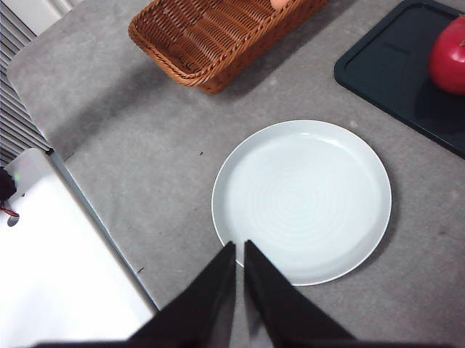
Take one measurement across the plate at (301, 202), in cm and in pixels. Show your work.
True size ≈ 18.6 cm
Edges: (219, 170), (385, 231)
Apparent size = √((385 − 219)² + (231 − 170)²) = 177 px
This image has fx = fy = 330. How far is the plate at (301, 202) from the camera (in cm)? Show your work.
Depth = focal length × true size ÷ apparent size = 330 × 18.6 ÷ 177 = 34.7 cm
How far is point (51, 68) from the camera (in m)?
0.598
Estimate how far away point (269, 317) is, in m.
0.074
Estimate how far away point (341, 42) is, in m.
0.438
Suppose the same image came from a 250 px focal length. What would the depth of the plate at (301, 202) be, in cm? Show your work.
Depth = focal length × true size ÷ apparent size = 250 × 18.6 ÷ 177 = 26.3 cm
